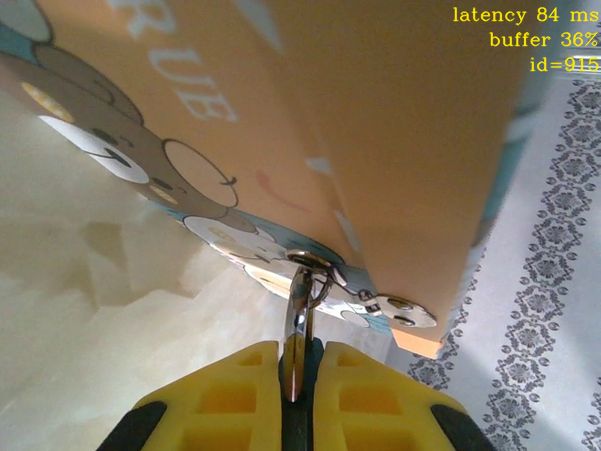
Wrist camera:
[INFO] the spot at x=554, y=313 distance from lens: 59.8 cm
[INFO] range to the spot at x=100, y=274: 8.4 cm
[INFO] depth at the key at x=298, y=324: 8.1 cm
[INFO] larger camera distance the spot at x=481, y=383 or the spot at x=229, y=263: the spot at x=481, y=383
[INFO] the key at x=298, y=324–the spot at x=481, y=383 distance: 67.2 cm
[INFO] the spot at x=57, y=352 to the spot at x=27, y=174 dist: 3.9 cm
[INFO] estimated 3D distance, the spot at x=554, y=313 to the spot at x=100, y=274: 70.8 cm
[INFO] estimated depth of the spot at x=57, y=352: 7.9 cm
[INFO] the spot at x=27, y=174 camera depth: 6.5 cm
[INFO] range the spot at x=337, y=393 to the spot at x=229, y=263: 7.1 cm
